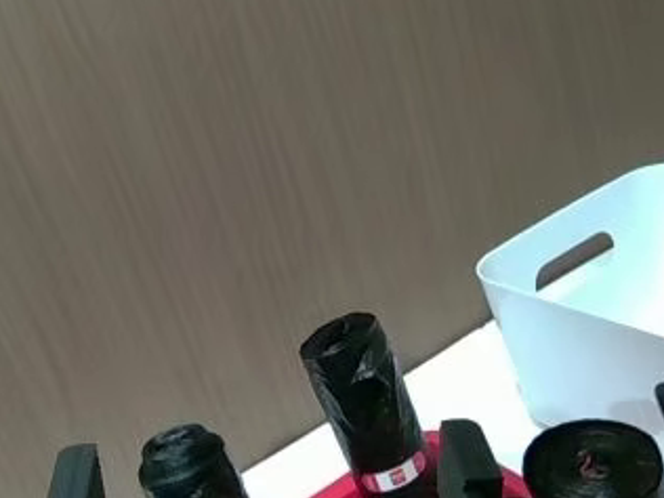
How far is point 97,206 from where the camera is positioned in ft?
1.721

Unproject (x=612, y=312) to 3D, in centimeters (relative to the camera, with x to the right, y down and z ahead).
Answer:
(20.2, 4.5, 63.4)

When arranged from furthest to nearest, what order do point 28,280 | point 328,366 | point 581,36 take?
1. point 581,36
2. point 28,280
3. point 328,366

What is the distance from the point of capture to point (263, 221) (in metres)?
0.592

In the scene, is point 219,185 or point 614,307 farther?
point 614,307

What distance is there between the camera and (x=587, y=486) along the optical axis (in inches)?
11.14

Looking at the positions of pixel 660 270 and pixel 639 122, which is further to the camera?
pixel 639 122

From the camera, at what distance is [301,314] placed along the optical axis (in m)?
0.624

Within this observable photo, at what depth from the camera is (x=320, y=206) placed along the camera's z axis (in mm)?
615

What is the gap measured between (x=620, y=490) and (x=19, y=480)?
1.299ft

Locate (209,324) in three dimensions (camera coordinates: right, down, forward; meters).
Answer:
(-0.088, 0.053, 0.584)

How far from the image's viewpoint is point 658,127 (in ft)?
2.586

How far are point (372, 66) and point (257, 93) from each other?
0.098m

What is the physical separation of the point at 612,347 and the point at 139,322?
0.293 metres

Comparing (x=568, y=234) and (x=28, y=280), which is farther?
(x=568, y=234)

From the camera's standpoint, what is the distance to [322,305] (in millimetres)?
633

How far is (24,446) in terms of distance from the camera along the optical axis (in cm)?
52.9

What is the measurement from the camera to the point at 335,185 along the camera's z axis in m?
0.618

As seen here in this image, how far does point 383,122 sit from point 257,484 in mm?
282

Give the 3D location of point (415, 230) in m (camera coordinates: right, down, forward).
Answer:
(0.064, -0.016, 0.665)

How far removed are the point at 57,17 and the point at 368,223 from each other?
10.91 inches

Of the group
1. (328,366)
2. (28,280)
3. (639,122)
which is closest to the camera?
(328,366)

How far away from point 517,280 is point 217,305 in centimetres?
20.6
